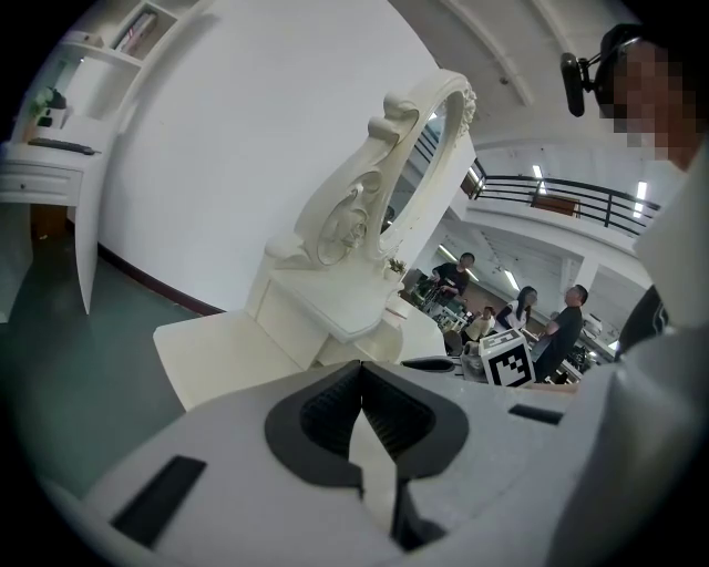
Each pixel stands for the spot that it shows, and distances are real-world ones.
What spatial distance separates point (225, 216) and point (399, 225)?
2.917 feet

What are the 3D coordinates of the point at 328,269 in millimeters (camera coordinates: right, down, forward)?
(-53, -21, 313)

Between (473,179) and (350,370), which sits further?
(473,179)

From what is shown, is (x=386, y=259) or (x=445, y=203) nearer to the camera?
(x=386, y=259)

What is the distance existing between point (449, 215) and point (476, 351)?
3.65 metres

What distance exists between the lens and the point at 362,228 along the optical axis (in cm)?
29.0

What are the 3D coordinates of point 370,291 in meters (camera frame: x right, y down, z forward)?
(0.032, 0.025, 0.369)

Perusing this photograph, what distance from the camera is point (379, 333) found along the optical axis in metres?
0.32

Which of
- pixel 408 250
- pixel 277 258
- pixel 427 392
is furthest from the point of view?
pixel 408 250

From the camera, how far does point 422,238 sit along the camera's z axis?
40.36 inches

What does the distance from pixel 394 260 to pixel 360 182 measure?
464 millimetres

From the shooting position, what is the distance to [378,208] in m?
0.32

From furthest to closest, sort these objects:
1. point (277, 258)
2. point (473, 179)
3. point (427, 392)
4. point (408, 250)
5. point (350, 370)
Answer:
point (473, 179)
point (408, 250)
point (277, 258)
point (350, 370)
point (427, 392)

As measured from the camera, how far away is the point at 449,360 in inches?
9.26

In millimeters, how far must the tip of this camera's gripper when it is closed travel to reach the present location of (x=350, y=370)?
22

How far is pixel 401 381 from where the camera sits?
0.07 metres

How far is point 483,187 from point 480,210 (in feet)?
2.88

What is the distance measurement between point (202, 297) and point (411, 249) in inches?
52.97

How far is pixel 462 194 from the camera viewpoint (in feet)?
8.95

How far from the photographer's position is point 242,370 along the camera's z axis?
0.15 m

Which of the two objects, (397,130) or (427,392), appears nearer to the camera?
(427,392)

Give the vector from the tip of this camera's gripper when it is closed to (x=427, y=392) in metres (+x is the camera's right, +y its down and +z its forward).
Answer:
(0.023, -0.005, -0.049)

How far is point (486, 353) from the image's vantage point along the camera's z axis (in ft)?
0.53

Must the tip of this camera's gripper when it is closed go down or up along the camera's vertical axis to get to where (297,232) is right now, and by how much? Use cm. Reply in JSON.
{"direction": "up", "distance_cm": 12.1}

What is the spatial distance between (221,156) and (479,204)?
376.8 cm

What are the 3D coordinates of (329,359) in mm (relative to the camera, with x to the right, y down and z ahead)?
(-34, 100, 197)

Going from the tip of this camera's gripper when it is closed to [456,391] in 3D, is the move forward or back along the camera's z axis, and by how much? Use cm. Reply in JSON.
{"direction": "back", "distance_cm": 5.1}
